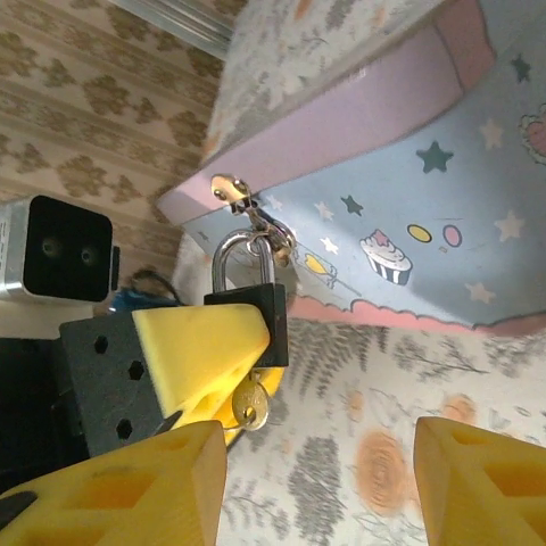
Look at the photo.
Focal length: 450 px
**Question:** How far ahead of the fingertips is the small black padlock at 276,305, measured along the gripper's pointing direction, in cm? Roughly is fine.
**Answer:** Around 6 centimetres.

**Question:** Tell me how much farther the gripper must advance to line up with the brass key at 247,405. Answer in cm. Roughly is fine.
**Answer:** Around 5 centimetres.

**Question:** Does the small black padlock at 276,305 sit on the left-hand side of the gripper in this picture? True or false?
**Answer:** True.

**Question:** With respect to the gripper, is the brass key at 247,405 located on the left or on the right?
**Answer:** Left.

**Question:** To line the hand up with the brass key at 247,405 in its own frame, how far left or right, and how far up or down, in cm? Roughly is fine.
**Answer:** Left 2 centimetres, down 3 centimetres.

